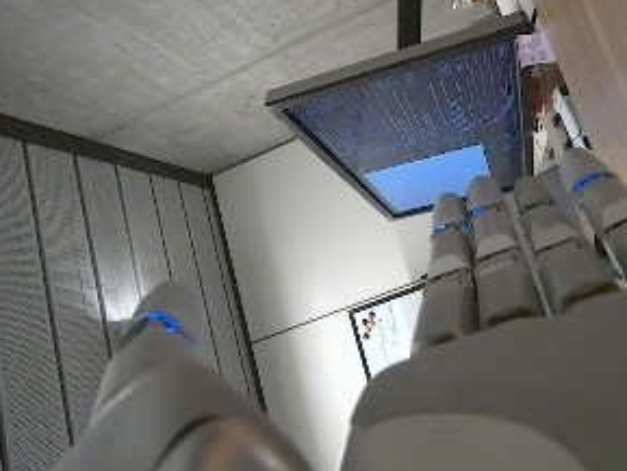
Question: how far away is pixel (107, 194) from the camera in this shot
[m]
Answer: about 2.1 meters

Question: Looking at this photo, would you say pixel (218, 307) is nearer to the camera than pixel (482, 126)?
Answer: no

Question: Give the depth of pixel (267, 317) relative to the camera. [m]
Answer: about 2.5 meters

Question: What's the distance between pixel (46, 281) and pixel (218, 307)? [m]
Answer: about 0.8 meters

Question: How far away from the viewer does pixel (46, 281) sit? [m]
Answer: about 1.7 meters

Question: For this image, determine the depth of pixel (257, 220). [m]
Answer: about 2.6 meters

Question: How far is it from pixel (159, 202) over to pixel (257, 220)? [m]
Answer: about 0.5 meters

